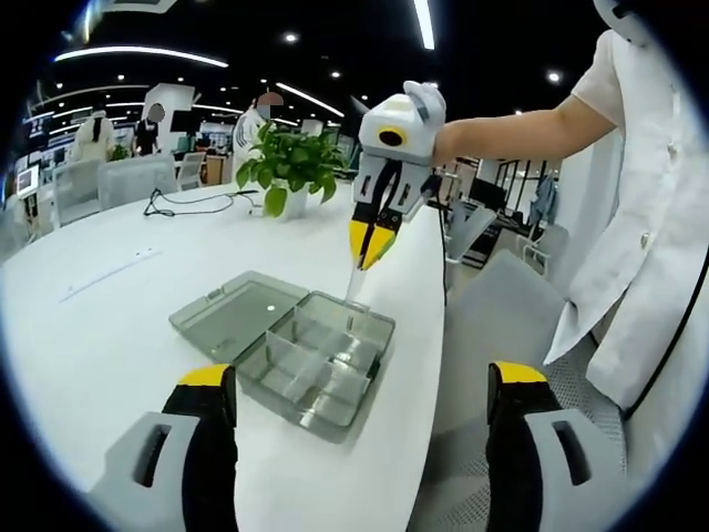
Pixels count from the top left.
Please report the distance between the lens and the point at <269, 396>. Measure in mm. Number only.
159
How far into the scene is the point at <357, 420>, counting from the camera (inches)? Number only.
7.6
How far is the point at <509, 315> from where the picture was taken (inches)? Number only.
10.3
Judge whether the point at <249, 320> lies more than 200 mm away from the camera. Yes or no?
yes
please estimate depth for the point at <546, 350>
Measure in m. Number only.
0.170
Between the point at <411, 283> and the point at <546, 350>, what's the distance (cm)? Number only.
33.2
